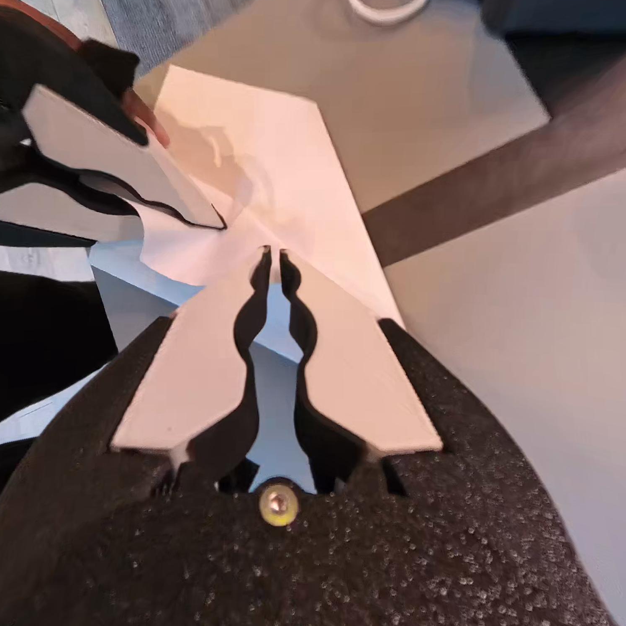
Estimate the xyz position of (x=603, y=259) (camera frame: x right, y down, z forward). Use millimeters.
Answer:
(128, -25, 165)

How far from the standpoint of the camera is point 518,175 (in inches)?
6.64

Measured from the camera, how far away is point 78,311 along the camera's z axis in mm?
442

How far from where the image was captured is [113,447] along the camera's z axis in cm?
6.2

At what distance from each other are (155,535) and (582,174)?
0.209 meters

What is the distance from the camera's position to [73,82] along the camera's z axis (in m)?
0.104

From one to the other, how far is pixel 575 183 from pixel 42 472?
218 millimetres

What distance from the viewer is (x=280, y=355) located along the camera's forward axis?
0.192 metres

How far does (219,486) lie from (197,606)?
6.76 inches

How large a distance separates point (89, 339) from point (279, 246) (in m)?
0.415

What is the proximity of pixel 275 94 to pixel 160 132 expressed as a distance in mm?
70

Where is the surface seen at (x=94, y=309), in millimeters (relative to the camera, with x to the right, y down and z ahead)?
(-327, -6, 469)

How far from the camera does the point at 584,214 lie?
0.165 metres

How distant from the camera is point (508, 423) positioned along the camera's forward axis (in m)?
0.174

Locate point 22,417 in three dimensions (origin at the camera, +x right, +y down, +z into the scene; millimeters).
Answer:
(-975, 345, 1056)

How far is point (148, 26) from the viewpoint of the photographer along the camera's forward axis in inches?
36.59

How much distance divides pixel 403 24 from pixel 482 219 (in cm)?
11.3

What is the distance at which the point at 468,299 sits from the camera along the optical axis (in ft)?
0.573
